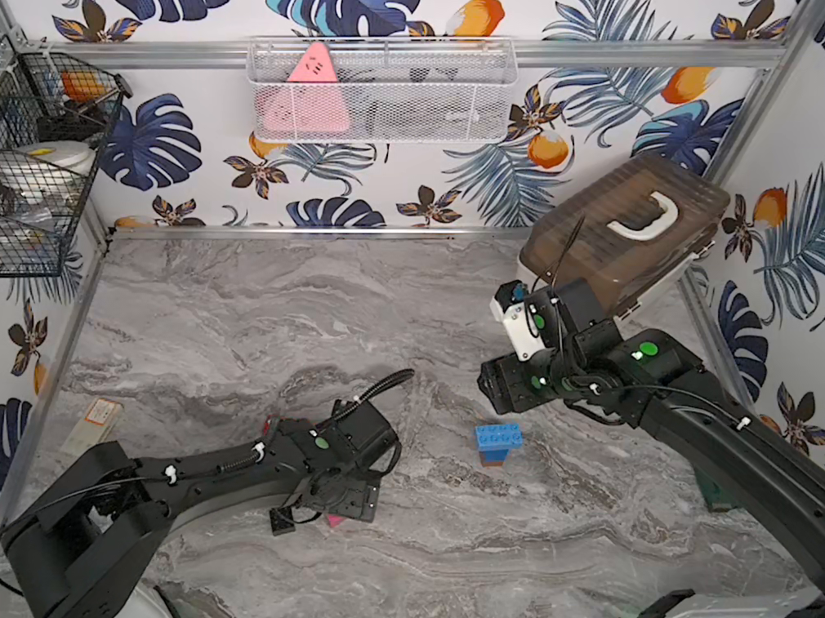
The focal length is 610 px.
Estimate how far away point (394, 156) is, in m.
1.143
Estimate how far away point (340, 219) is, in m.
1.268
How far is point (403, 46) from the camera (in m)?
0.951
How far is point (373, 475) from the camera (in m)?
0.821
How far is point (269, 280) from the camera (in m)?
1.165
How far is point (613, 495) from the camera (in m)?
0.905
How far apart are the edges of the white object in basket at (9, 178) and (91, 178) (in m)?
0.110
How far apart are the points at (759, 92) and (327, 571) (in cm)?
100.6
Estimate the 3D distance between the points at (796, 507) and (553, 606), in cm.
44.6
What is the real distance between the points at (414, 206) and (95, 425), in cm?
71.4
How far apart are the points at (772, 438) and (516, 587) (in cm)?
45.5
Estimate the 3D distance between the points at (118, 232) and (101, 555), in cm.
96.2
